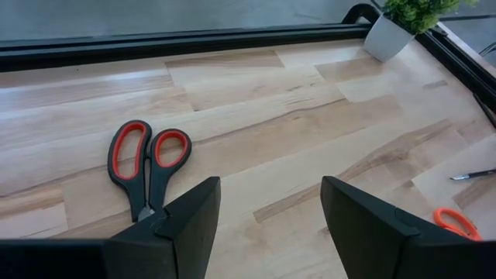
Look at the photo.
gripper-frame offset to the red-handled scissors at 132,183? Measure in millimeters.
Left by 115 millimetres; down by 55 millimetres; forward by 99 millimetres

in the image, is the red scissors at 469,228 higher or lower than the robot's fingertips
Lower

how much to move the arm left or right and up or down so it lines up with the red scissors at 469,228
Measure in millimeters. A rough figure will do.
Right by 259 millimetres; down by 149 millimetres

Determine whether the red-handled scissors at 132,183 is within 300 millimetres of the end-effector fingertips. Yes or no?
Yes

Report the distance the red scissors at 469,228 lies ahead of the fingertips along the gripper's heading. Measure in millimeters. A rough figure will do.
156 millimetres

